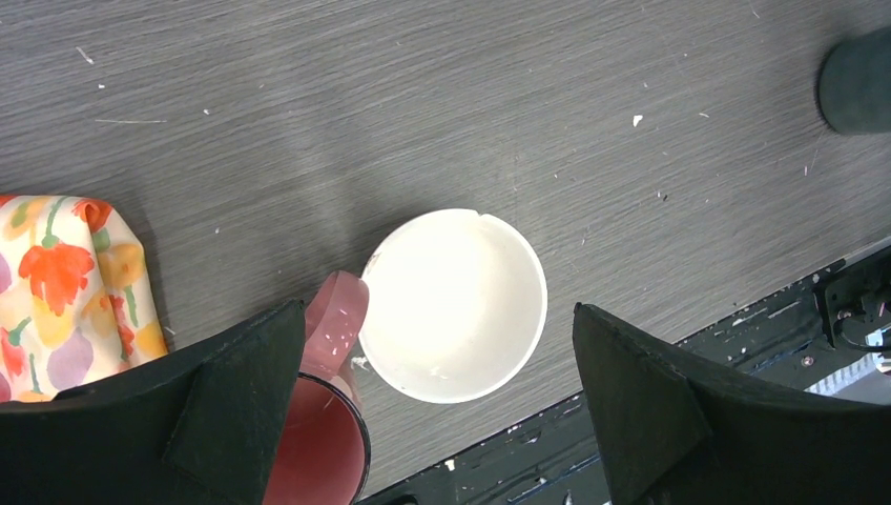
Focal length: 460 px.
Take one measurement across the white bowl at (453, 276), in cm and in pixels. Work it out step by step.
Physical size: about 11.4 cm
Edge pixels: (448, 402), (459, 209)
Size in pixels = sqrt((459 - 448)^2 + (402 - 209)^2) = 193 px
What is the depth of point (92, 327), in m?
0.236
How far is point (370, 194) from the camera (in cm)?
30.6
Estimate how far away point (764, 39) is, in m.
0.377
